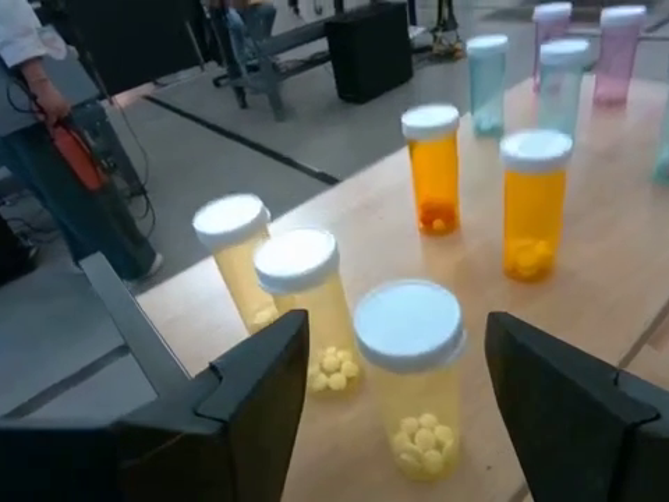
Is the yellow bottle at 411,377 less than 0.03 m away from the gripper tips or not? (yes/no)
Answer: yes
